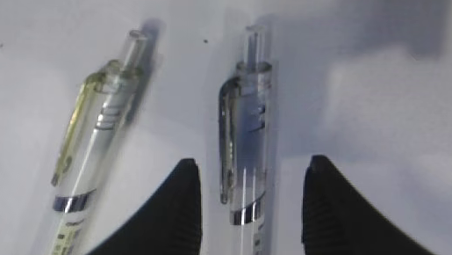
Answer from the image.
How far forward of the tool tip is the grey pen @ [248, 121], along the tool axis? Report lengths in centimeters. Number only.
1.2
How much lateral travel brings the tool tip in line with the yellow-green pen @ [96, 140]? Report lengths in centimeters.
left by 4.6
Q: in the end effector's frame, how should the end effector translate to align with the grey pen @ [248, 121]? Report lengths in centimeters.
right by 0.0 and up by 0.9
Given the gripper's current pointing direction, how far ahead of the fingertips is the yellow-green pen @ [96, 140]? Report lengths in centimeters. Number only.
1.3
